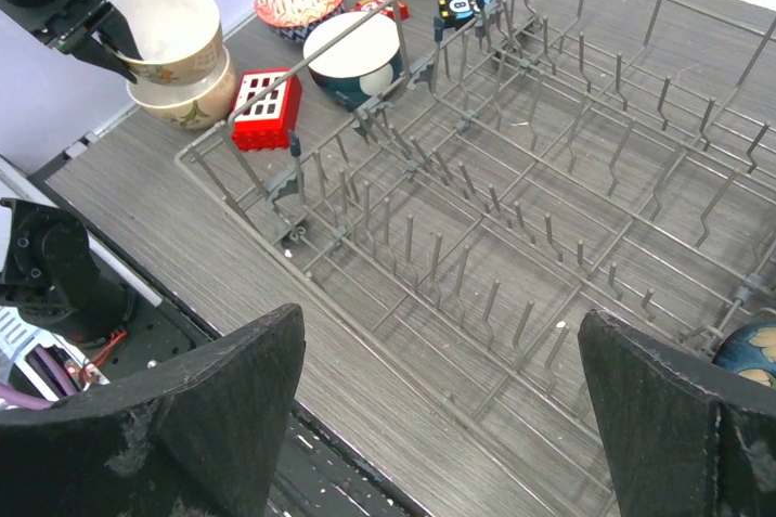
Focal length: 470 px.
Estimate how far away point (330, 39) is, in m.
0.533
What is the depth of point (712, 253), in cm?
44.1
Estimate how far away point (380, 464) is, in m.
0.381
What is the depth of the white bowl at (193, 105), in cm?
50.5
